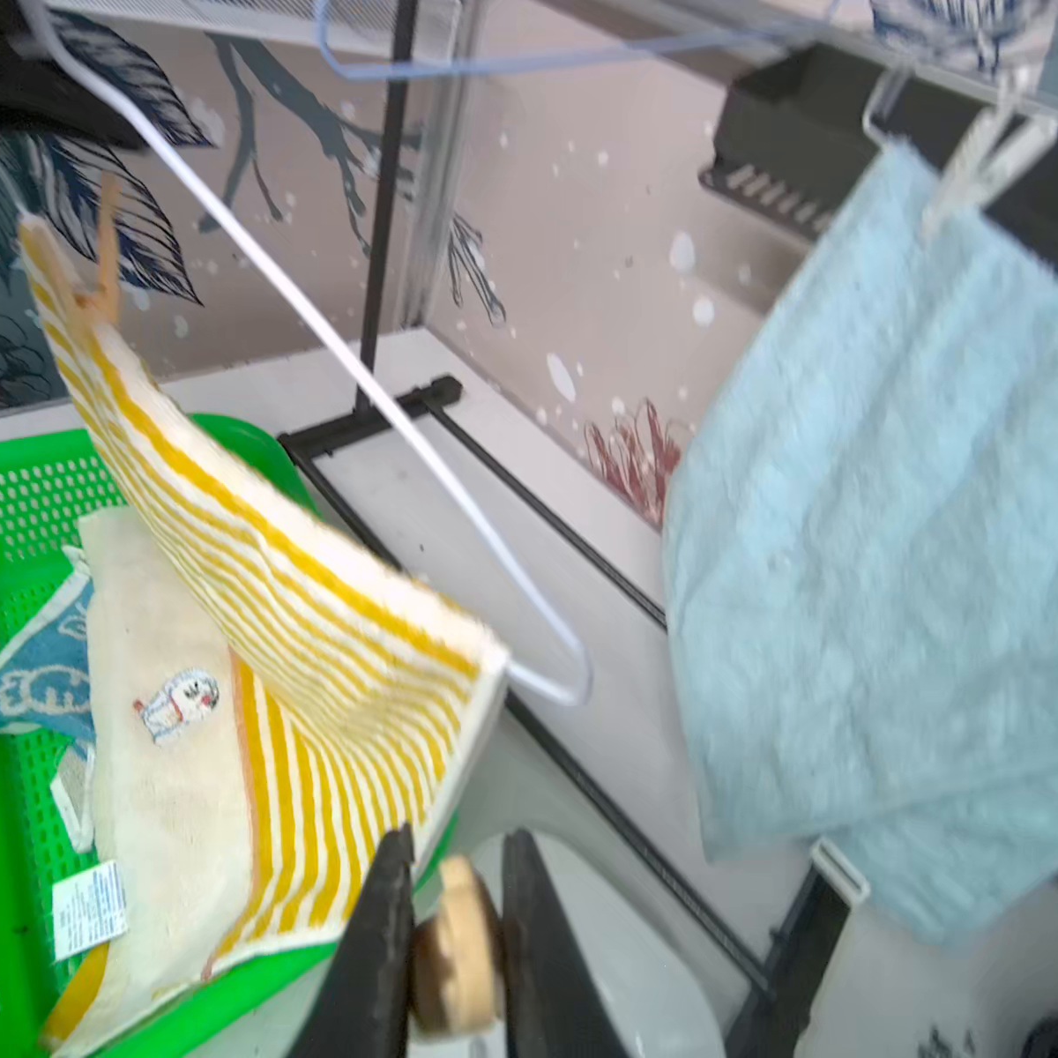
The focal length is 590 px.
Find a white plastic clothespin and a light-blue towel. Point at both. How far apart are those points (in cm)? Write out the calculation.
White plastic clothespin: at (987, 167), depth ≈ 27.5 cm
Light-blue towel: at (987, 619), depth ≈ 26.6 cm
Difference across the image ≈ 19.5 cm
Depth difference = 27.5 − 26.6 = 0.9 cm
Total distance = √(difference across the image² + depth difference²) = √(19.5² + 0.9²) = 19.5 cm
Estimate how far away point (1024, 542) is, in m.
0.251
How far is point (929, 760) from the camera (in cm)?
26.8
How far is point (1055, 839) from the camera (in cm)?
22.2
